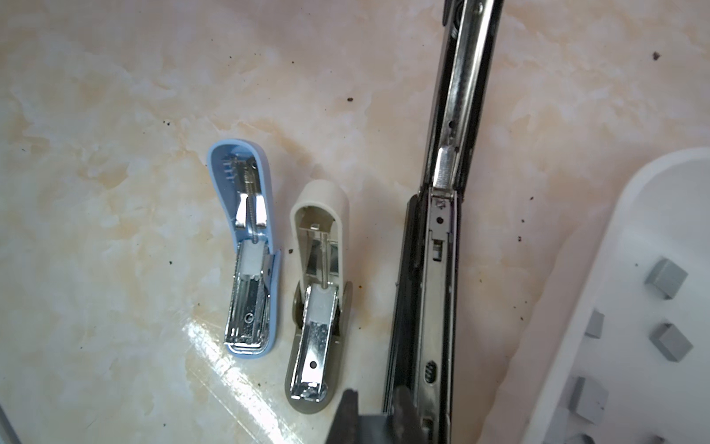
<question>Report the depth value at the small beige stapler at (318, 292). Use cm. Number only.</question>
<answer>15.7</answer>
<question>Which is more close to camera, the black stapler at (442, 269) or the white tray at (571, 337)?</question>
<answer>white tray</answer>
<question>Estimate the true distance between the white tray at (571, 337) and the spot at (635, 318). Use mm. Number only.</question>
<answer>98</answer>
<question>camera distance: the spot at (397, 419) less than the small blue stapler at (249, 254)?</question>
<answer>Yes.</answer>
